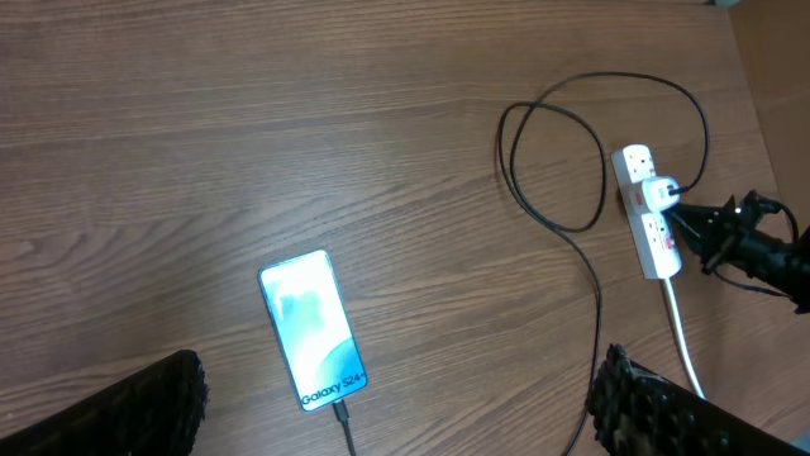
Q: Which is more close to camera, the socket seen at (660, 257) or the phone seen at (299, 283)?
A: the phone
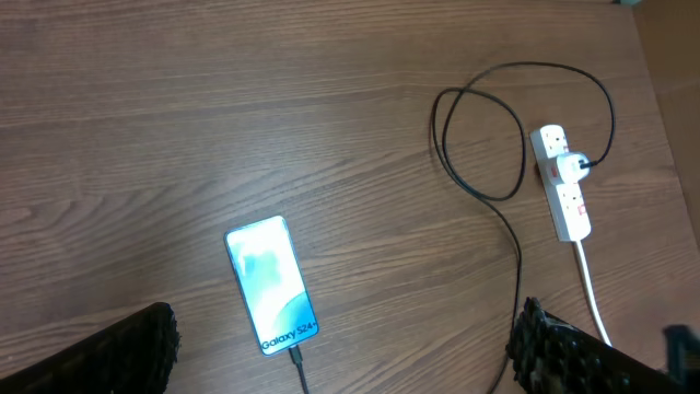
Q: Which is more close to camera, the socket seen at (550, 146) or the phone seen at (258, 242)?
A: the phone
